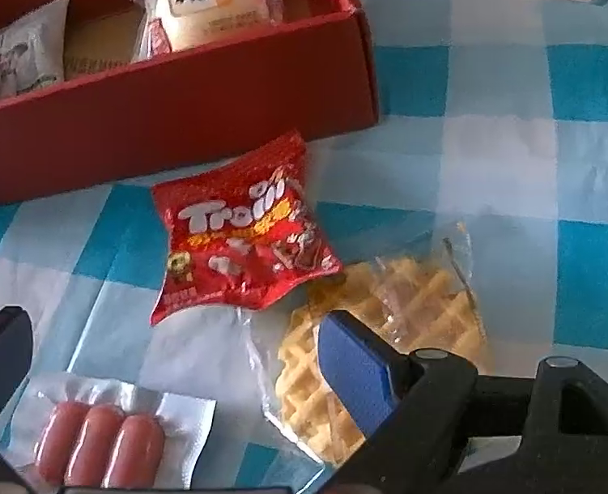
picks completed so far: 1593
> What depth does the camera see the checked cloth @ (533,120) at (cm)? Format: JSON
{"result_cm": 28.1}
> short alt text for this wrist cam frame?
Gripper above packaged snacks beside a box
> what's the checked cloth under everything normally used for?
covering a table
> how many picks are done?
1593 picks
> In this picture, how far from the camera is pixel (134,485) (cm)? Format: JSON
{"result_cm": 21.5}
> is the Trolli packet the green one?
No, the Trolli packet is red.
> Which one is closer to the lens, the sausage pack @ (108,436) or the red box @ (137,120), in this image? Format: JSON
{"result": "sausage pack"}
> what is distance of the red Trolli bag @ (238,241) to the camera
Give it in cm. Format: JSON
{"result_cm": 24.6}
